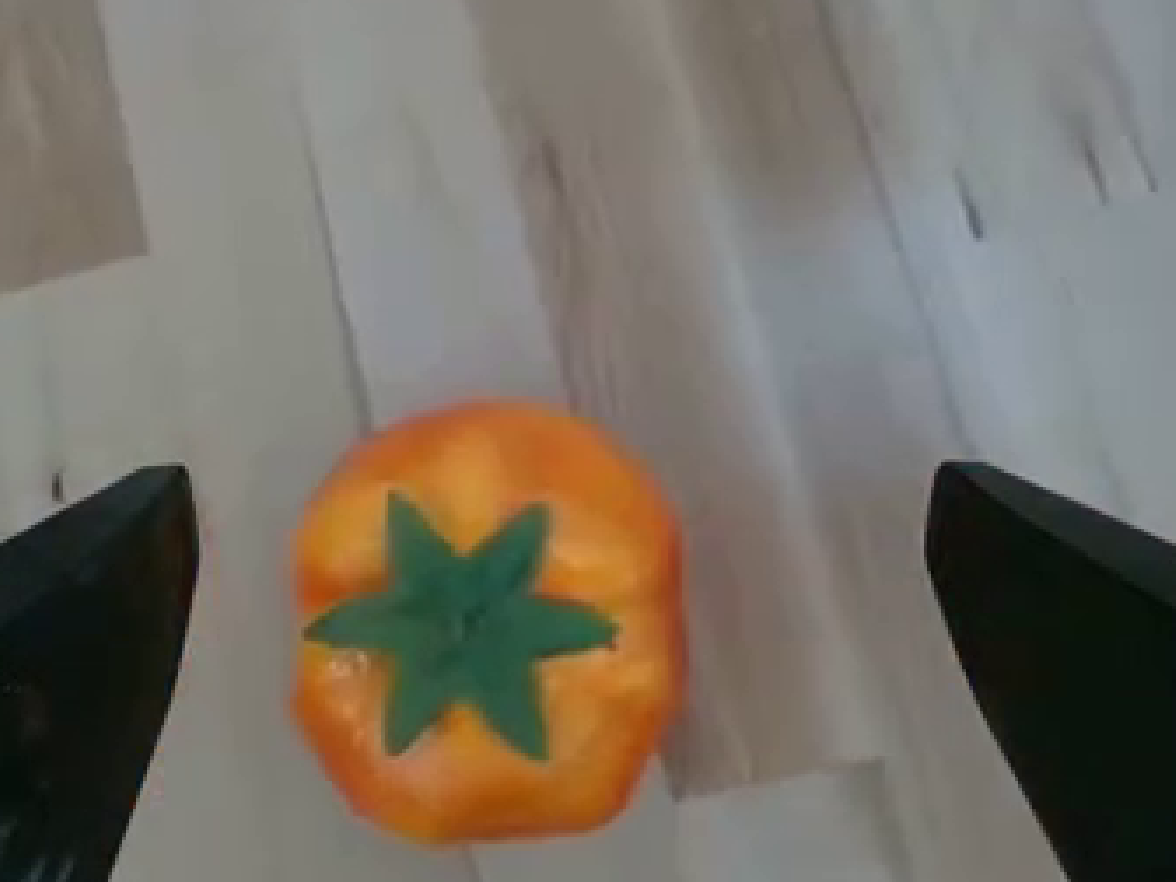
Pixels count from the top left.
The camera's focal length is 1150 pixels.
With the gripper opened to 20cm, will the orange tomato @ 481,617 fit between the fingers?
yes

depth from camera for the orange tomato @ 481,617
18.8cm

